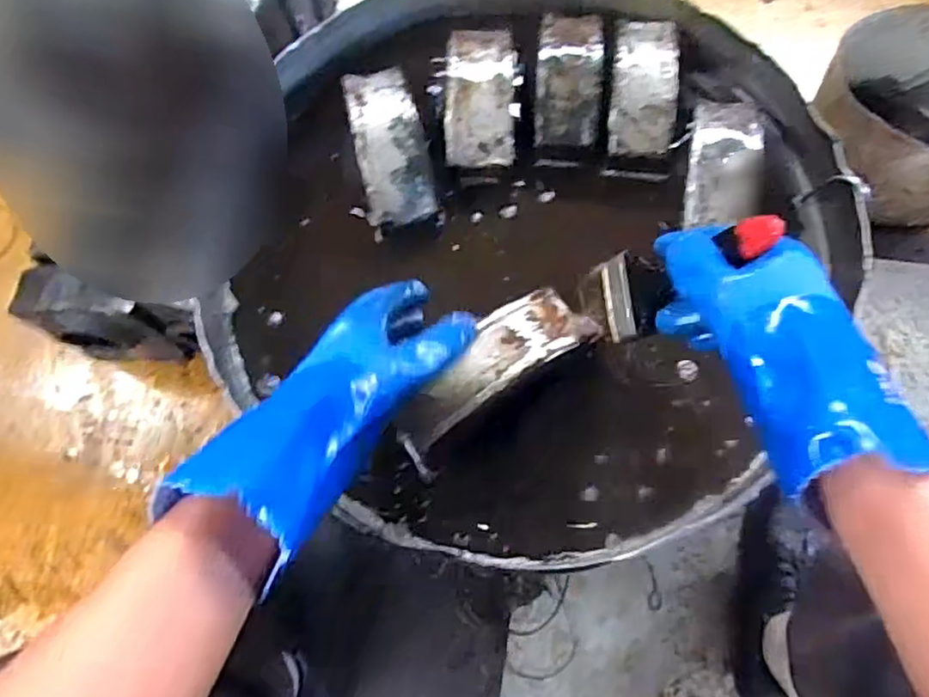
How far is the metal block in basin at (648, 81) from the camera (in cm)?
62.4
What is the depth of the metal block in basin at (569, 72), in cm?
63.4
